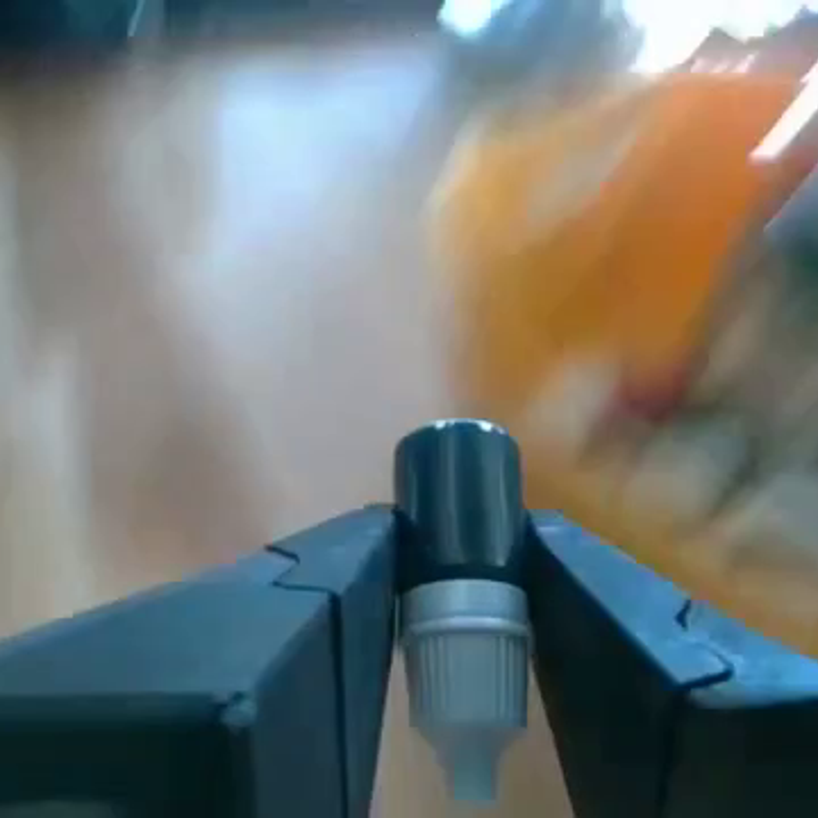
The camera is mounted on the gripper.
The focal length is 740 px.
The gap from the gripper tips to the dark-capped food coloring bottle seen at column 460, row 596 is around 0.02m.
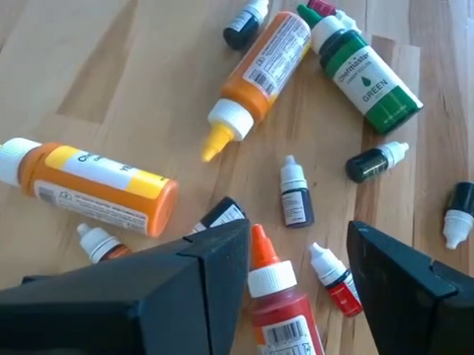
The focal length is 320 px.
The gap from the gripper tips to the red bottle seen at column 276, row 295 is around 0.08m.
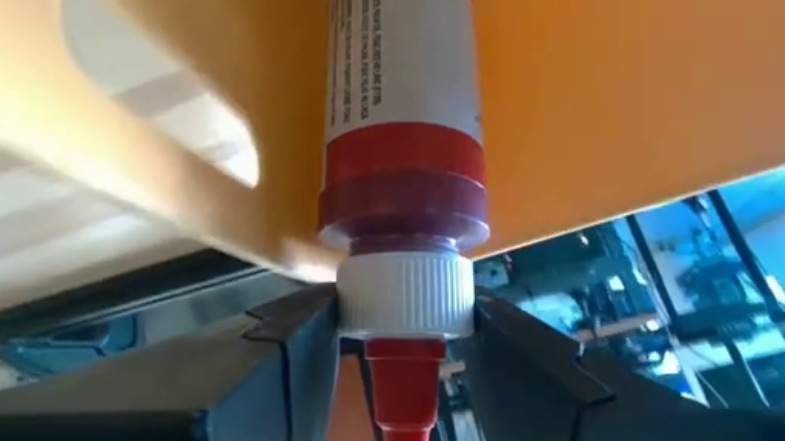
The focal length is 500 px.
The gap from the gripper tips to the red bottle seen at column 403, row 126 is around 0.04m.
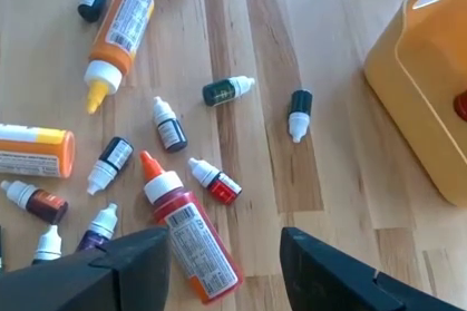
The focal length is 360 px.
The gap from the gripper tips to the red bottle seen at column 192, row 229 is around 0.15m.
